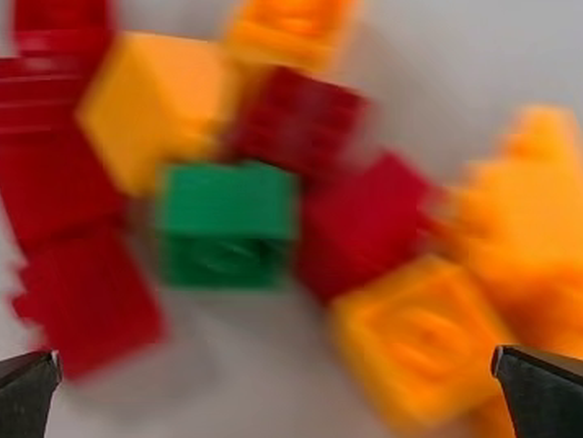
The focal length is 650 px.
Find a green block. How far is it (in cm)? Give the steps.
Position in the image: (224, 218)
Endpoints: (154, 226), (298, 226)
Size in pixels = 298 − 154 = 144 px
Actual size ≈ 3.2 cm
Depth = focal length × actual size ÷ size in pixels = 650 × 3.2 ÷ 144 = 14.4 cm
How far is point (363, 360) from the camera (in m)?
0.144
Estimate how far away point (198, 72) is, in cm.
15.9
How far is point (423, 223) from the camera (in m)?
0.151
